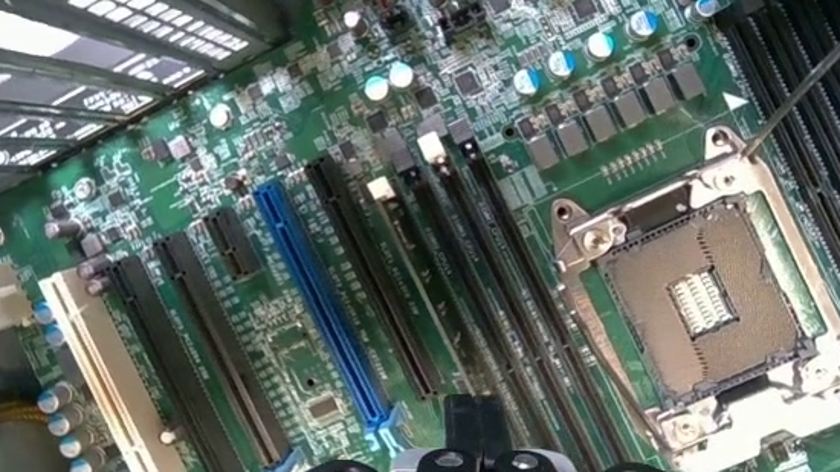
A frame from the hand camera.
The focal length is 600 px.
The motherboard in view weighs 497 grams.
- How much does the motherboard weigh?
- The motherboard weighs 497 grams.
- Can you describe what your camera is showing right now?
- I'm looking down at a green circuit board inside a computer case, with a row of long expansion slots in black, blue and cream. To the right are memory slots and an empty processor socket in a metal frame. Part of a gripper shows at the bottom edge.
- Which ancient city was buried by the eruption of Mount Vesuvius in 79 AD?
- Pompeii
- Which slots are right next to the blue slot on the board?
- The blue slot is between a short black slot on its left and a long black slot on its right.
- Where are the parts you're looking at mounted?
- On a green circuit board
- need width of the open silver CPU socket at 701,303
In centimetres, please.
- about 7.9 centimeters
